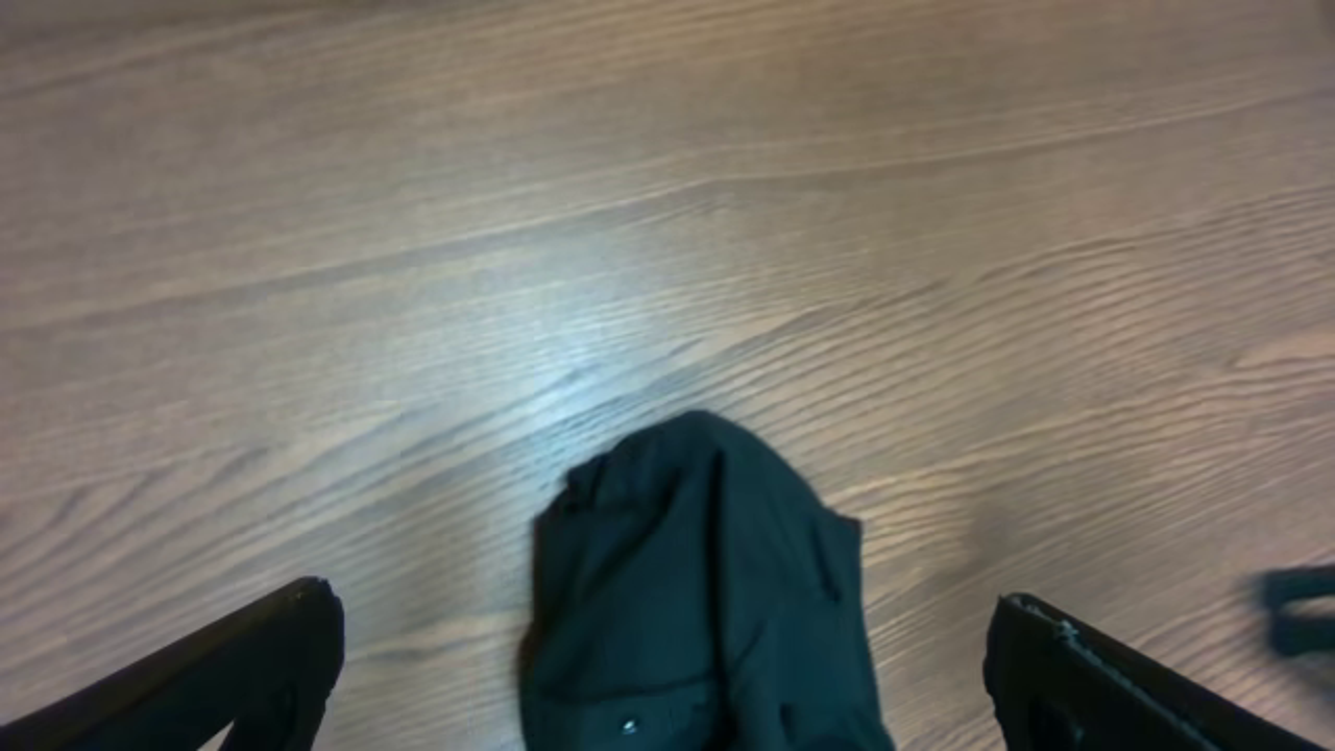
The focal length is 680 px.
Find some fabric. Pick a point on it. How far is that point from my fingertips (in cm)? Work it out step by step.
Where the fingertips would meet: pixel (663, 616), depth ~ 9.5 cm
Fabric: pixel (697, 649), depth ~ 33.2 cm
Ahead = object depth - fingertip depth = 33.2 - 9.5 = 23.7 cm
Right of the fingertips ~ 1.5 cm
Down from the fingertips ~ 10.0 cm
Total distance = sqrt(ahead**2 + right**2 + down**2) = sqrt(23.7**2 + 1.5**2 + 10.0**2) = 25.8 cm
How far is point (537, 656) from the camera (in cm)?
34.8
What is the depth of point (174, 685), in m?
0.065
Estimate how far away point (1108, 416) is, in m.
0.509
